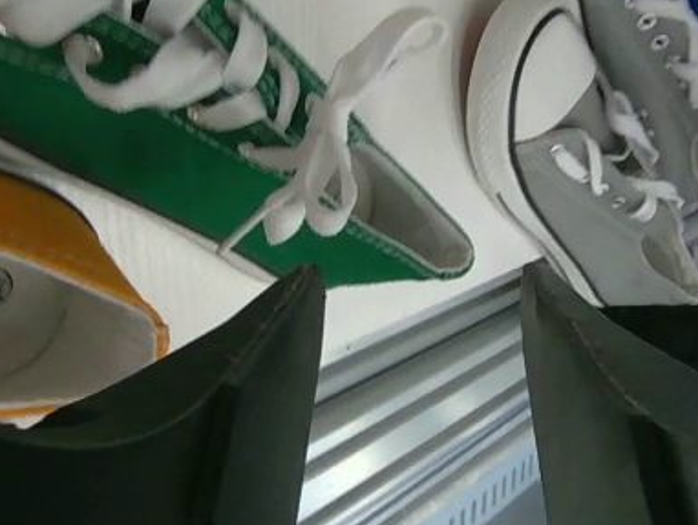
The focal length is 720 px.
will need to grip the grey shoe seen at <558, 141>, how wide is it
About 3.3 inches.

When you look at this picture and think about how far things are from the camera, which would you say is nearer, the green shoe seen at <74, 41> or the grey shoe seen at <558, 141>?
The green shoe.

